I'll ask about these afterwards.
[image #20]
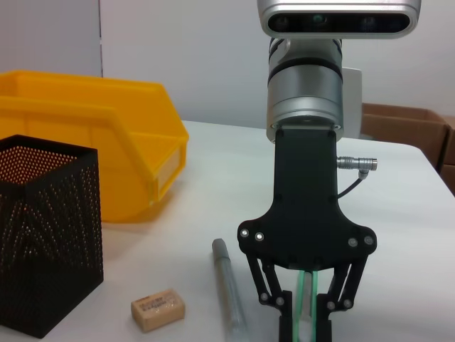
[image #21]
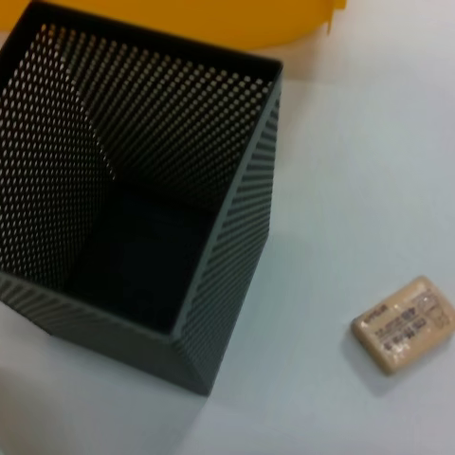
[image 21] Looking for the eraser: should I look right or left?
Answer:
Right.
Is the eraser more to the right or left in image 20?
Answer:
Left.
